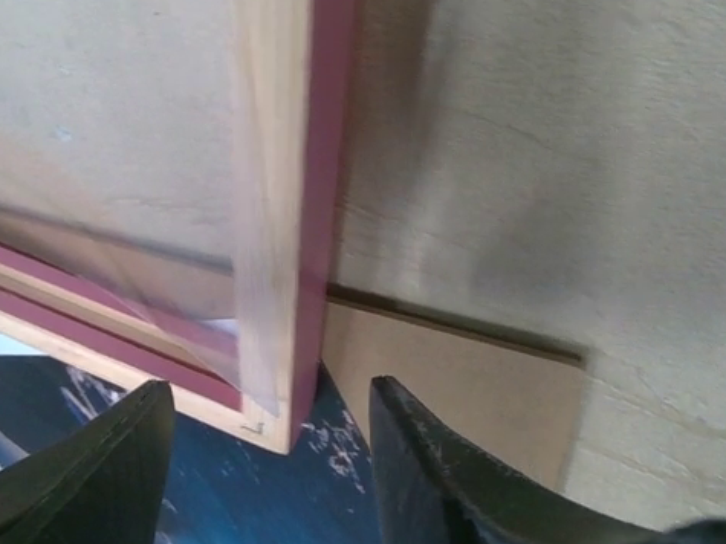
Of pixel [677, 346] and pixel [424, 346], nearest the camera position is pixel [677, 346].
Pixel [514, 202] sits 14.2 cm from the camera.
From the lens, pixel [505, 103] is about 12.9 cm away.
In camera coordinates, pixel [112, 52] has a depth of 16.0 cm.
